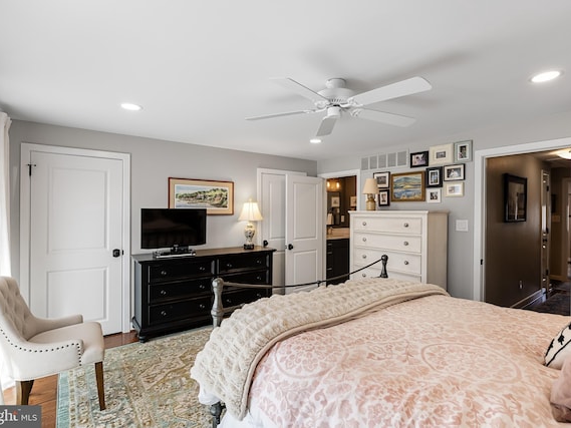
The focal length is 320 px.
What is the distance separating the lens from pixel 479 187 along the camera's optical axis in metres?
3.40

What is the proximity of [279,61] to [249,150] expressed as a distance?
282 centimetres

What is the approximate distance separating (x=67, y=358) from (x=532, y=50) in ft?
11.3

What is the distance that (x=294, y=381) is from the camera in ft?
4.25

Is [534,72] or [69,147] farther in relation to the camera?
[69,147]

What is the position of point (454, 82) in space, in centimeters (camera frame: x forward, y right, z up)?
(218, 117, 91)

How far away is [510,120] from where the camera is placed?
3094 mm

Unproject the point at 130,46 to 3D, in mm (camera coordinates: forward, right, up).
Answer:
(1773, -851, 925)

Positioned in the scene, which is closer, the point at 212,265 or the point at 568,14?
the point at 568,14

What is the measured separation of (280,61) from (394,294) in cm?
165

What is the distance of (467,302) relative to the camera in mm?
2126

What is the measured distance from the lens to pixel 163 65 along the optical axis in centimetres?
201

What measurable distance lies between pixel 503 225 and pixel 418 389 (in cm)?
381

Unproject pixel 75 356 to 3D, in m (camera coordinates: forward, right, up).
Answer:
(2.19, -1.42, -0.97)

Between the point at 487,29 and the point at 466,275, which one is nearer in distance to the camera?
the point at 487,29

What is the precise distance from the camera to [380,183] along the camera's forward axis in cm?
441

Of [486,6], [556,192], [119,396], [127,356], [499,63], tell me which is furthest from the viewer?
[556,192]

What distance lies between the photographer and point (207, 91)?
243 centimetres

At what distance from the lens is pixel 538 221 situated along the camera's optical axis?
5.08m

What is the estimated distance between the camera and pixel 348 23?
59.8 inches

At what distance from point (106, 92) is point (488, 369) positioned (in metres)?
2.91

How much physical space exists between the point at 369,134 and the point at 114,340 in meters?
3.71

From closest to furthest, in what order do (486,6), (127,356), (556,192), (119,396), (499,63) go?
(486,6)
(499,63)
(119,396)
(127,356)
(556,192)
